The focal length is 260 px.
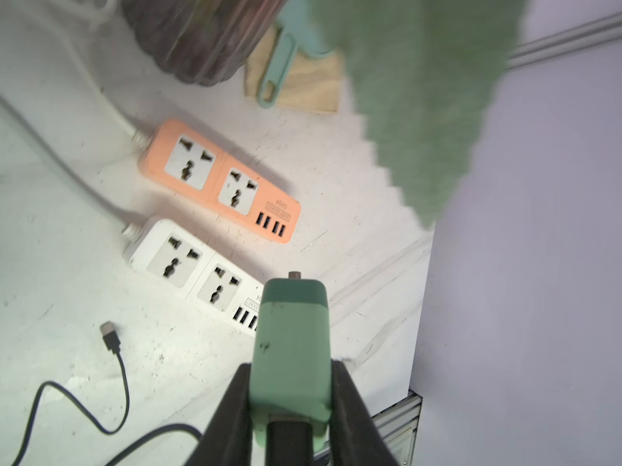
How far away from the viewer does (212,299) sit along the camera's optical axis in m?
0.247

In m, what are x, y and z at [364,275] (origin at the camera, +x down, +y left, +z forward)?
(0.068, -0.088, 0.452)

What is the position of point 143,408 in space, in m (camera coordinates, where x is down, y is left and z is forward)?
(0.159, 0.162, 0.243)

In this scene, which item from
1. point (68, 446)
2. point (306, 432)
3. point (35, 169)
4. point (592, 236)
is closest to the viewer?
point (306, 432)

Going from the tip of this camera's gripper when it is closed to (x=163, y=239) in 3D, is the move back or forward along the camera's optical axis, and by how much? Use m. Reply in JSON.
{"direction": "forward", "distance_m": 0.114}

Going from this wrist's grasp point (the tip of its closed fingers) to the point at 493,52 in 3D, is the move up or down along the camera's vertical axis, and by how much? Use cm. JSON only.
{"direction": "up", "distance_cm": 8.6}

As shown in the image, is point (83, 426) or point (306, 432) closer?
point (306, 432)

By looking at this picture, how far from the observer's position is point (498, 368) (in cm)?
55.3

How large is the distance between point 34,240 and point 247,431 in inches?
8.51

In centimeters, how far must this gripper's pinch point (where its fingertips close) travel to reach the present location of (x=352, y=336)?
38.2

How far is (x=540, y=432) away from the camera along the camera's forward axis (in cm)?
50.2

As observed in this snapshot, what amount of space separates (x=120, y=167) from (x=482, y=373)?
0.706 m

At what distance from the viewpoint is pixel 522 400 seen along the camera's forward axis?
522mm

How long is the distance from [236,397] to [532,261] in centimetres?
63.1

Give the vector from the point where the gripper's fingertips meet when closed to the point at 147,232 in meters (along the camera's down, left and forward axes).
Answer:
(-0.050, 0.126, 0.107)

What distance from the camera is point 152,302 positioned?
0.777 feet

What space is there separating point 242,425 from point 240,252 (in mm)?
231

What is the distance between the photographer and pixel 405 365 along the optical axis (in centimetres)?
59.4

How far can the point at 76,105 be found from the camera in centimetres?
18.4

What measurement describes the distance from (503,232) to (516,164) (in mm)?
130

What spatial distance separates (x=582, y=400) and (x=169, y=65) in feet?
2.399

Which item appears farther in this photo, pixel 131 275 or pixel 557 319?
pixel 557 319

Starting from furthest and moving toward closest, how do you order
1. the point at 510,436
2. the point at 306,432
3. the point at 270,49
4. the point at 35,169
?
1. the point at 510,436
2. the point at 270,49
3. the point at 35,169
4. the point at 306,432

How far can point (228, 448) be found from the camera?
0.059 metres

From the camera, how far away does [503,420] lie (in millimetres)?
541

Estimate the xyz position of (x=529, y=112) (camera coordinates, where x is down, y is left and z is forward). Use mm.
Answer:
(-223, -429, 546)
